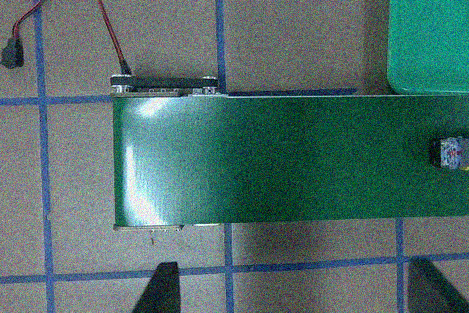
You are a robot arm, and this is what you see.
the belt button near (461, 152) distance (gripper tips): 0.354 m
